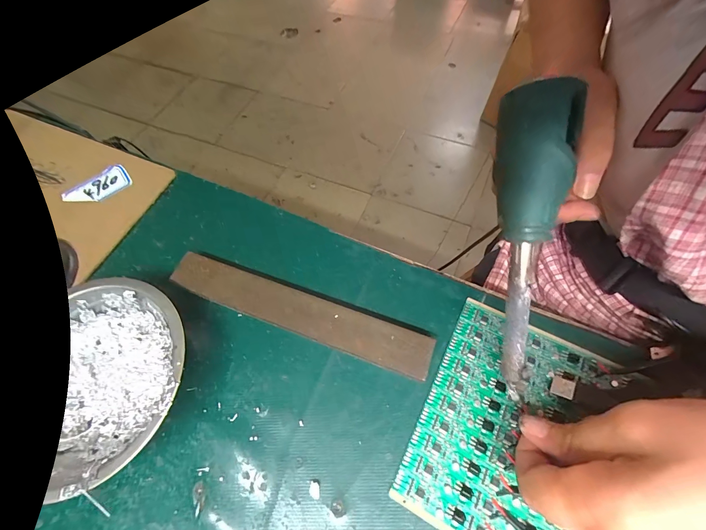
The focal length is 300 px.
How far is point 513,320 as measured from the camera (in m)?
0.180

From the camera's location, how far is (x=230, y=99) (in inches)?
41.99

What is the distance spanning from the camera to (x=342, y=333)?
0.216 metres

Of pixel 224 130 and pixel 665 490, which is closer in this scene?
pixel 665 490

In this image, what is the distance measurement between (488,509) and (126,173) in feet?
1.312

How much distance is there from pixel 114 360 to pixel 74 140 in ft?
0.813

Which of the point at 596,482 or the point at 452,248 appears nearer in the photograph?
the point at 596,482

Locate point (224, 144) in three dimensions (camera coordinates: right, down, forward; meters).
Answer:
(-0.449, -0.421, 1.057)

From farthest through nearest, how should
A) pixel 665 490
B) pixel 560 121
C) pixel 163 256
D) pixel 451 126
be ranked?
pixel 451 126 → pixel 163 256 → pixel 560 121 → pixel 665 490

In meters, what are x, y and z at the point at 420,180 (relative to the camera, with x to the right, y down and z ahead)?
(0.253, -0.315, 1.123)

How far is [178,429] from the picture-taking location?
0.207 meters

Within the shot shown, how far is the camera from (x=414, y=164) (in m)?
1.120

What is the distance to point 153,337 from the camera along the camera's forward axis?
0.224m

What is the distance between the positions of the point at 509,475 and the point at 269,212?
262 millimetres

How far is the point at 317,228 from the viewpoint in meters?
0.266

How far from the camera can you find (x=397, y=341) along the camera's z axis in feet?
0.691

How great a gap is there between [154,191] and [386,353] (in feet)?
0.872

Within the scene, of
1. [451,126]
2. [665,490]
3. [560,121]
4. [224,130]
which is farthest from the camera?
[451,126]

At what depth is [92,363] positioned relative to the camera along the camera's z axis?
0.224 metres

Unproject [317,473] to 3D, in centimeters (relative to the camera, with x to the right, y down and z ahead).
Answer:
(-2.3, 13.3, 19.2)

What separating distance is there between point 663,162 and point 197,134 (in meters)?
1.192

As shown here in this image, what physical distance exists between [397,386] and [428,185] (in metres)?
1.016

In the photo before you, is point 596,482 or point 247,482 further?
point 247,482
